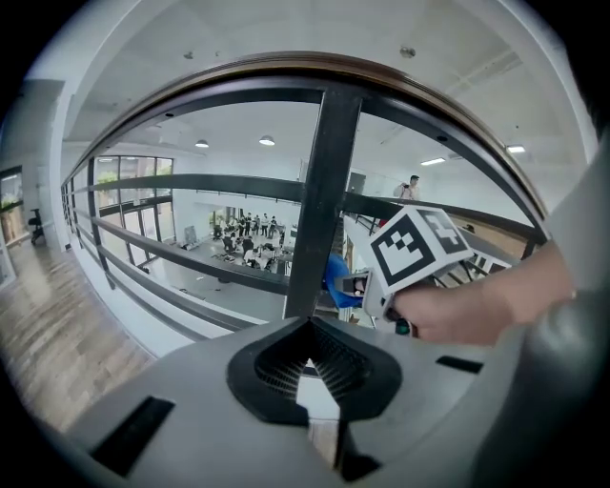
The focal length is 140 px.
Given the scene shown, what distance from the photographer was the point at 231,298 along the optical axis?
13.885 ft

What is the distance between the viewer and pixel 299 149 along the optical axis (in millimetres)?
5504

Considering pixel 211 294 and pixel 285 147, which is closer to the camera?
pixel 211 294

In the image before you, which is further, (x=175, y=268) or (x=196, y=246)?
(x=196, y=246)

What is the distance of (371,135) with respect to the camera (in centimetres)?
463.3

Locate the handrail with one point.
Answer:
(285, 68)

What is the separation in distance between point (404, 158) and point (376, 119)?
2426 mm

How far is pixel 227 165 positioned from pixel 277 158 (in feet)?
8.38

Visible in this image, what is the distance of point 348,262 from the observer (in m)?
4.36

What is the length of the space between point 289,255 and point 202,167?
21.213ft

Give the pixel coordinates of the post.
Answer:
(319, 190)

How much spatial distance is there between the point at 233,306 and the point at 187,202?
19.586ft

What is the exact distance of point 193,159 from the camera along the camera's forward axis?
535.3 centimetres

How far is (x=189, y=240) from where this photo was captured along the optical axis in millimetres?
6475

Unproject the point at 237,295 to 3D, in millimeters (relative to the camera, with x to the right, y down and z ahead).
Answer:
(-2367, 1749, 4435)

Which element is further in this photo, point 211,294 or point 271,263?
point 271,263

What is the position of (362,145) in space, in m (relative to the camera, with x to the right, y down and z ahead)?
(2.243, -4.068, 5.017)

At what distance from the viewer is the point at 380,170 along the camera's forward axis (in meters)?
5.37

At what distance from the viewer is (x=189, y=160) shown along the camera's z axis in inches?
204.19
